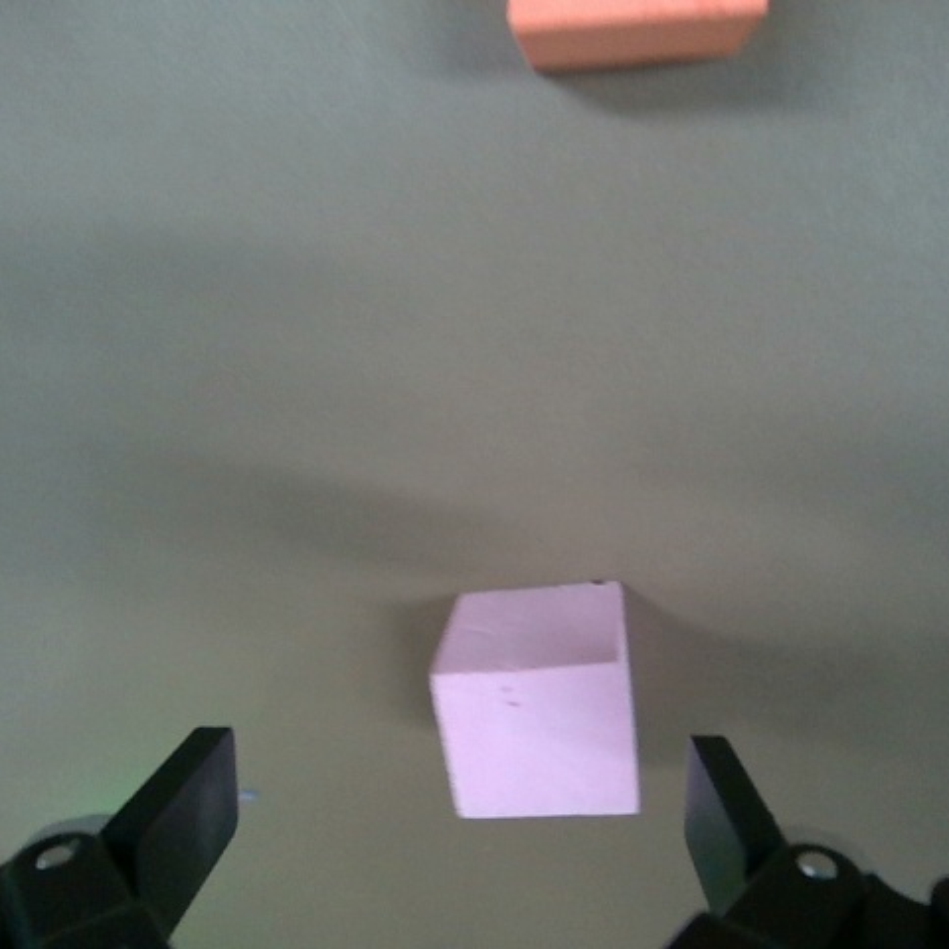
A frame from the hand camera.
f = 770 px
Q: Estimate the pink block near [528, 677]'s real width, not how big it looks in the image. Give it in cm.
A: 6.4 cm
